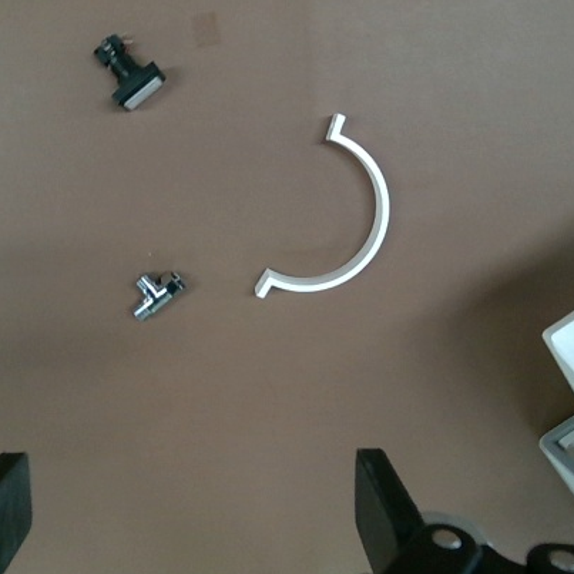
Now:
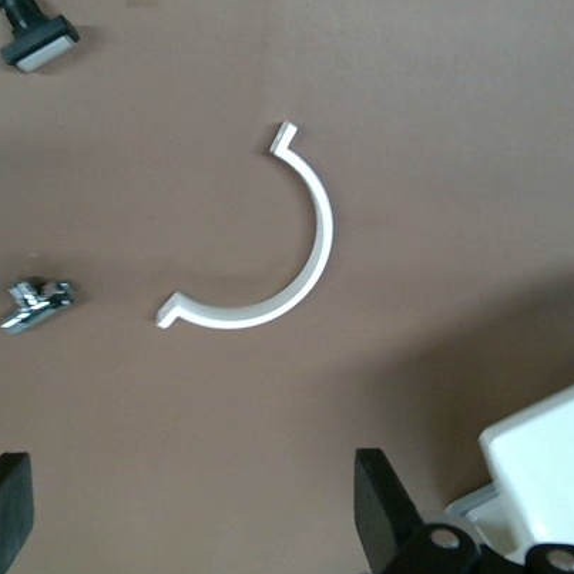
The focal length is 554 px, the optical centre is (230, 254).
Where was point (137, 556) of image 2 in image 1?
[266, 510]
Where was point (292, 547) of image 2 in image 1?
hidden
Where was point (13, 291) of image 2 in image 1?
[139, 283]
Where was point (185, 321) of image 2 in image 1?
[278, 289]
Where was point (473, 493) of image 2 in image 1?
[565, 421]
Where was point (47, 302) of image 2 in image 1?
[166, 289]
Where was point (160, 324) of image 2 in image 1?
[258, 295]
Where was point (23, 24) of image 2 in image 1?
[126, 74]
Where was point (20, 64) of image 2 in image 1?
[126, 104]
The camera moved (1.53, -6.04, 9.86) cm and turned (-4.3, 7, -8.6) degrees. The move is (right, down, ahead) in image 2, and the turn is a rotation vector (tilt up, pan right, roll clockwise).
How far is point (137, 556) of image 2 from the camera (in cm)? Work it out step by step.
Match in image 1: (266, 510)
Lens distortion: small
Without the rotation = (266, 510) rotated by (4.3, -7, 8.6) degrees = (164, 459)
Disparity in y = 459 - 556 = -97 px
Pixels from centre = 459 - 254 = 205 px
Depth = (focal length * move down - pixels from centre * move ahead) / disparity = (554 * (-6.04) - 205 * 9.86) / (-97) = (-3346.16 - 2021.3) / (-97) = -5367.46 / (-97) = 55.3 cm
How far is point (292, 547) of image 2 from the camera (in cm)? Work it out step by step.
Match in image 1: hidden, so can't triangulate
Depth by eye ≈ 56.6 cm
